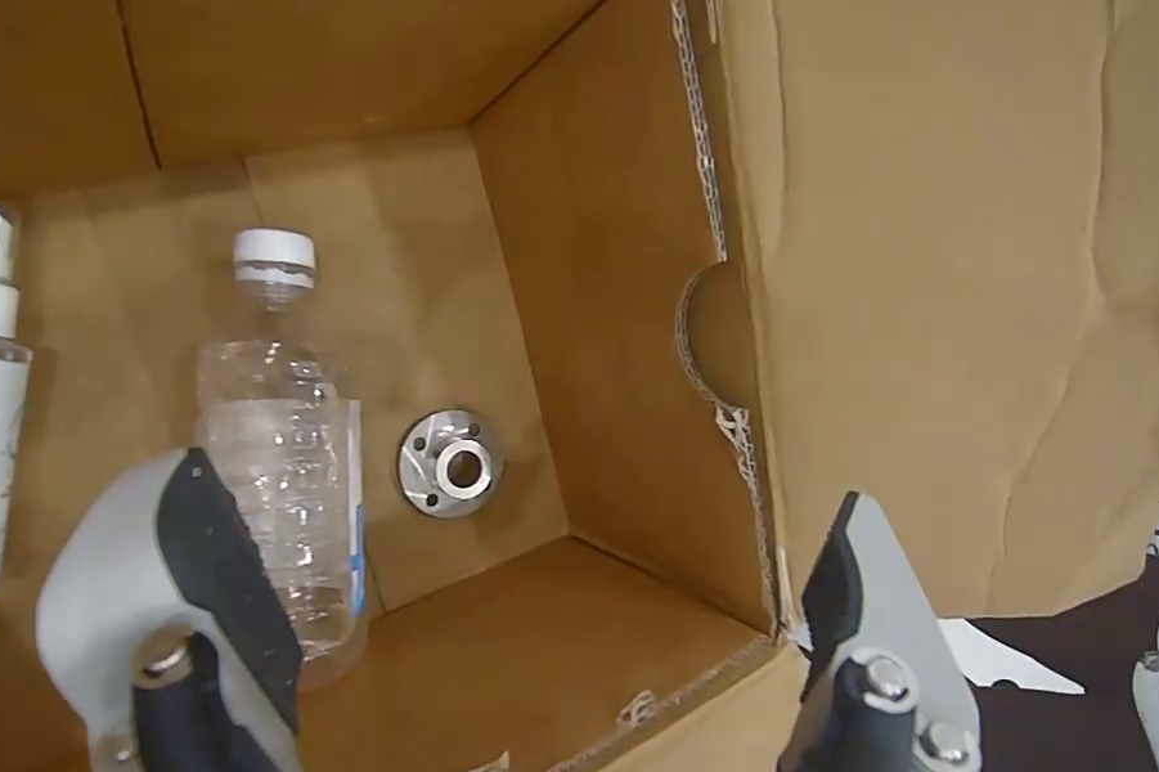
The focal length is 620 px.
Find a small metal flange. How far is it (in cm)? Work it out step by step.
Location: (448, 465)
Endpoints: (418, 419), (474, 512)
Size in the image = √((474 - 418)² + (512 - 419)²) = 109 px
Actual size ≈ 5.7 cm
Depth = focal length · actual size / size in the image = 620 · 5.7 / 109 = 32.4 cm
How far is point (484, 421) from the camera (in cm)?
32.7
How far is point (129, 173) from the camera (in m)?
0.230
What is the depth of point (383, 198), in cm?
28.9
